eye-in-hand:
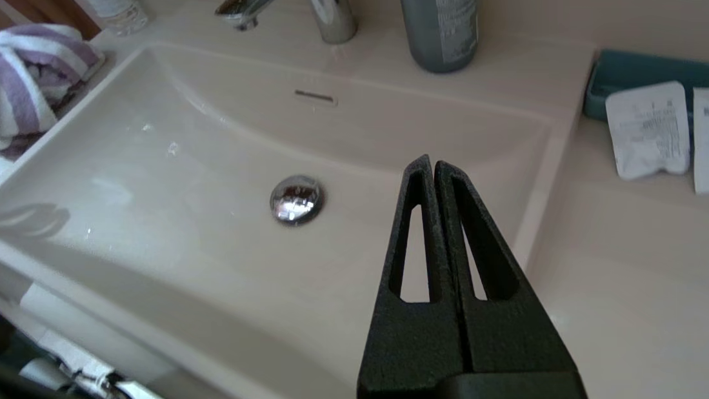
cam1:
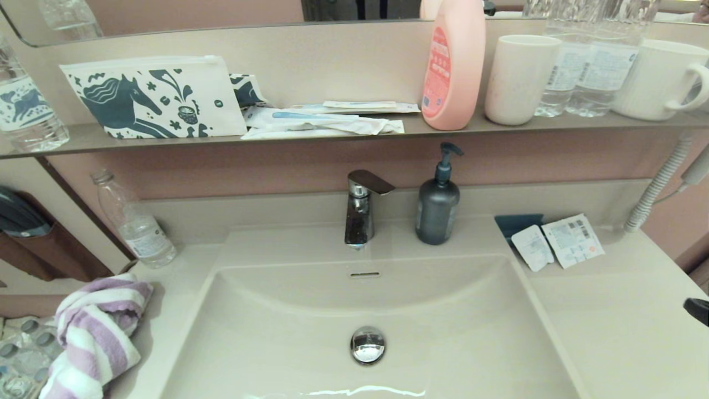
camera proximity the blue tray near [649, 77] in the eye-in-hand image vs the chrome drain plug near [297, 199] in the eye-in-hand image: the blue tray
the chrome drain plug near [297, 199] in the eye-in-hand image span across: 71mm
